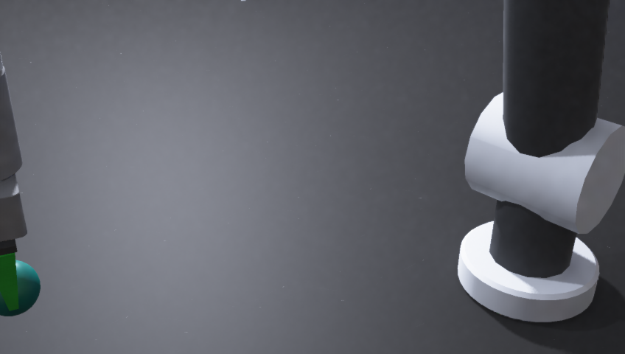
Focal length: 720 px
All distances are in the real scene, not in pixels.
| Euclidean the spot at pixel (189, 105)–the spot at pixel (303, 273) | 47 cm. |
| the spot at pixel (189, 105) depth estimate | 115 cm. |
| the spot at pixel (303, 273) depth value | 77 cm. |
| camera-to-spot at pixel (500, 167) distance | 67 cm. |
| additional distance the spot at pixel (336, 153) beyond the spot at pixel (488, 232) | 23 cm. |
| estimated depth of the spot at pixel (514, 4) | 57 cm. |
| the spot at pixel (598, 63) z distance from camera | 59 cm. |
